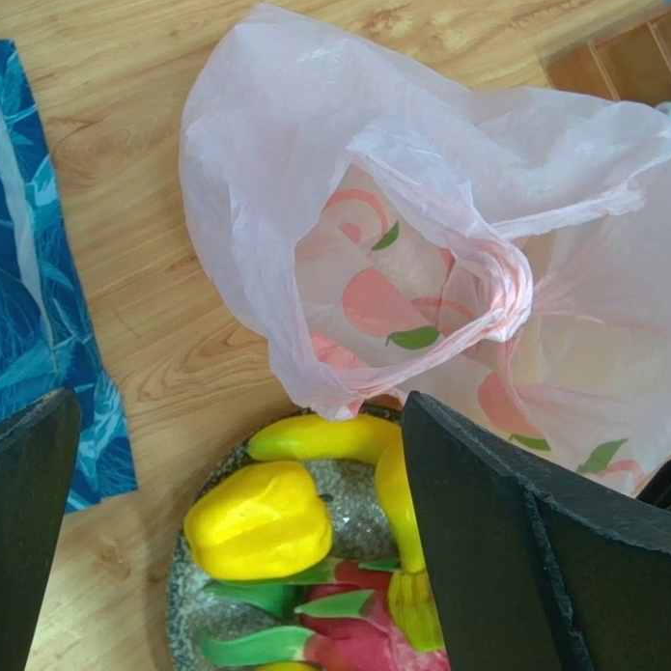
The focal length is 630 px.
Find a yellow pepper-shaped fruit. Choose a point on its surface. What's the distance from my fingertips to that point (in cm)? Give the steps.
Where the fingertips would meet: pixel (240, 409), depth ~ 14.9 cm
Yellow pepper-shaped fruit: pixel (258, 527), depth ~ 39.1 cm
Forward = object depth - fingertip depth = 39.1 - 14.9 = 24.2 cm
Right of the fingertips ~ 1.0 cm
Down from the fingertips ~ 10.5 cm
Straight-line distance = sqrt(forward**2 + right**2 + down**2) = sqrt(24.2**2 + 1.0**2 + 10.5**2) = 26.4 cm
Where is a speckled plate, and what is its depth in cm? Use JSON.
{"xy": [198, 611], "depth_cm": 43.2}
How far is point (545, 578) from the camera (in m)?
0.081
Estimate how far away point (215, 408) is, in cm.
46.5
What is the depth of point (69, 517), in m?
0.422
